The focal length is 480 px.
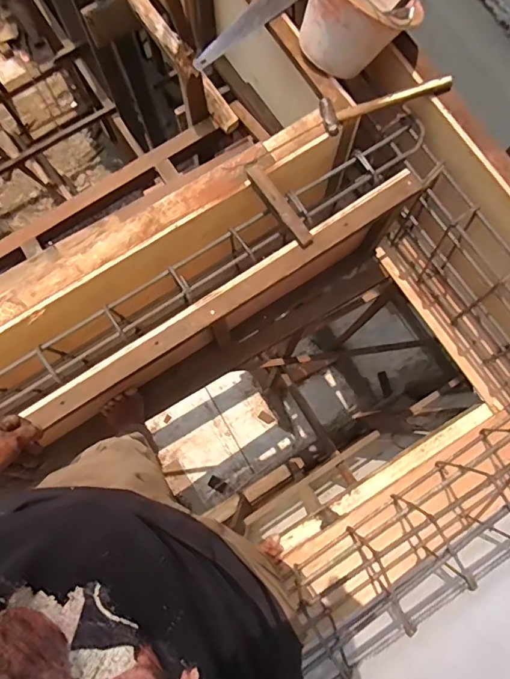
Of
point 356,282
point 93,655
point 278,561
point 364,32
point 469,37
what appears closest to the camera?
point 93,655

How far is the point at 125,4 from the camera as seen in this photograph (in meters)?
1.580

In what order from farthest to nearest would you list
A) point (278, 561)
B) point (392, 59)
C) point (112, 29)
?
point (112, 29), point (278, 561), point (392, 59)

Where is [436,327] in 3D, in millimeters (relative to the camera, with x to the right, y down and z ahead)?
(518, -35, 1356)

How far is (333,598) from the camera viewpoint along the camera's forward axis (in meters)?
1.222

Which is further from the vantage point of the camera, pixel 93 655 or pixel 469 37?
pixel 469 37

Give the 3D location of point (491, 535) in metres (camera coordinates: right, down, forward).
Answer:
(0.553, 0.459, 1.113)

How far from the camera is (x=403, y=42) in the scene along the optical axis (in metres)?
1.040

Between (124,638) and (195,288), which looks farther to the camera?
(195,288)

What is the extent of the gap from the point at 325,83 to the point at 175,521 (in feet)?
3.222

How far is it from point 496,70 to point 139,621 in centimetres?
236.0

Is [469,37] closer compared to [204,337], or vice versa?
[204,337]

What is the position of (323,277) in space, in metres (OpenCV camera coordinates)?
(0.194, -0.174, 1.342)

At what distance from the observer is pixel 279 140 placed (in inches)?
40.56

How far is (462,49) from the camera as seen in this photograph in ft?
6.789

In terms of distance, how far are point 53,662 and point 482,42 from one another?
96.68 inches

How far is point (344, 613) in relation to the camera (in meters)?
1.204

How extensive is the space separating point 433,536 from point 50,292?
1.100 m

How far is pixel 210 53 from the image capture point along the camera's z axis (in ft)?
3.590

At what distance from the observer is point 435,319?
53.31 inches

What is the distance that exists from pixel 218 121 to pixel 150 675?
1504mm

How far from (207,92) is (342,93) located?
569 millimetres

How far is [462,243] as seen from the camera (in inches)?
48.05
